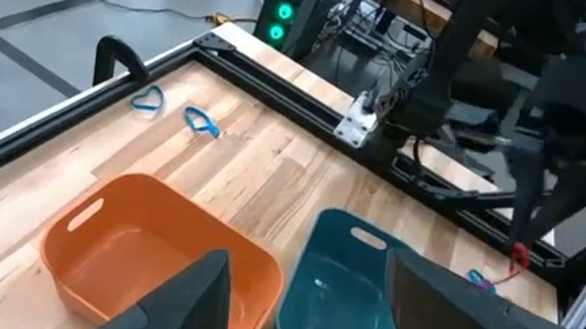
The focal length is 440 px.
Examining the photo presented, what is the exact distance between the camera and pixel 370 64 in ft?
9.133

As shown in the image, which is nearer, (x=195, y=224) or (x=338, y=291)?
(x=195, y=224)

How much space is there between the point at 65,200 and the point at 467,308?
1.668 feet

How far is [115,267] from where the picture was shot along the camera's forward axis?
45.0 centimetres

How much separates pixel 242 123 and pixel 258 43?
0.266m

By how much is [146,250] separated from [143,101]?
0.271m

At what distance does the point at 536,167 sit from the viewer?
12.95 inches

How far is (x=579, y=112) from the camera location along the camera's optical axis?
0.312 meters

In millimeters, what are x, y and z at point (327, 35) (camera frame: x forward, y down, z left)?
(2462, -704, -186)

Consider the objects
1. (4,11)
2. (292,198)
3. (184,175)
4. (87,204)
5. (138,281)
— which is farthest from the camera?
(4,11)

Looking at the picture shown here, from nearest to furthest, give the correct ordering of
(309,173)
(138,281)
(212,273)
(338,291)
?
(212,273), (138,281), (338,291), (309,173)

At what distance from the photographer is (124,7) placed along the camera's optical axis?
2.671m

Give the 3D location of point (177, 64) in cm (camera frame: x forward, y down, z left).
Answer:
(76.2, -17.3, 20.1)

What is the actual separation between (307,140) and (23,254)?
46.6 cm

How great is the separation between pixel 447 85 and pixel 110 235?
498 millimetres

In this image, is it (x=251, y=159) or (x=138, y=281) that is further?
(x=251, y=159)

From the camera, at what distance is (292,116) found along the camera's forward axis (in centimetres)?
78.7

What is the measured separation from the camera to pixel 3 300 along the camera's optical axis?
1.272 ft

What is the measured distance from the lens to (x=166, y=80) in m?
0.727

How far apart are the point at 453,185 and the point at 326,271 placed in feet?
1.132

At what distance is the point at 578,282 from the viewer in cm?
70.4

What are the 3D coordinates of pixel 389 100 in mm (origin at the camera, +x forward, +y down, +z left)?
(692, -98, -149)

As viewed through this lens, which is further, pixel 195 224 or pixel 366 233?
pixel 366 233
